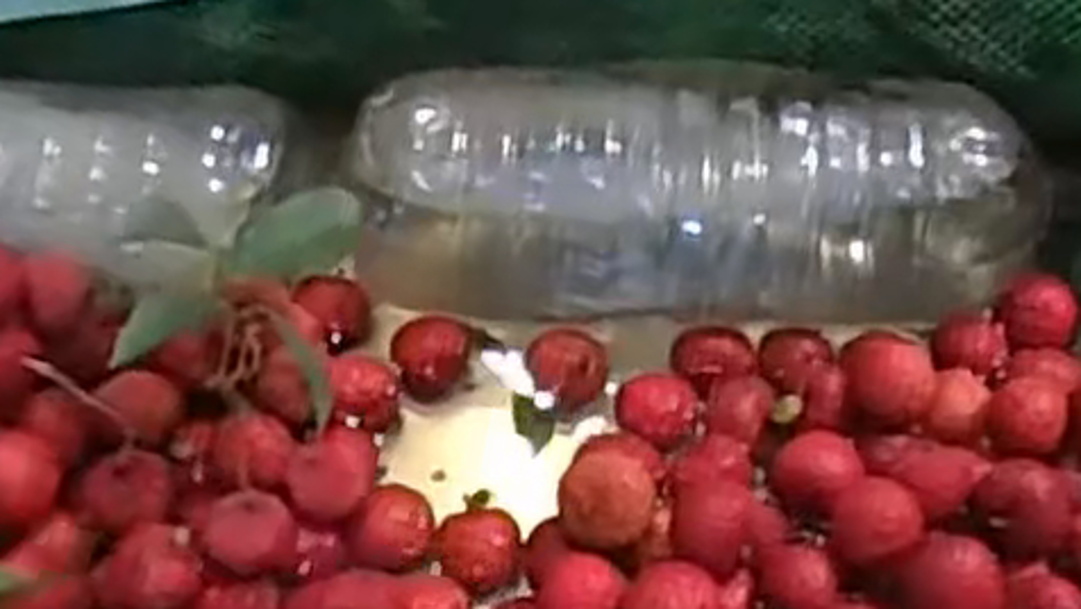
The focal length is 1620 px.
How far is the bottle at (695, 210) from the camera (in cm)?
66.0
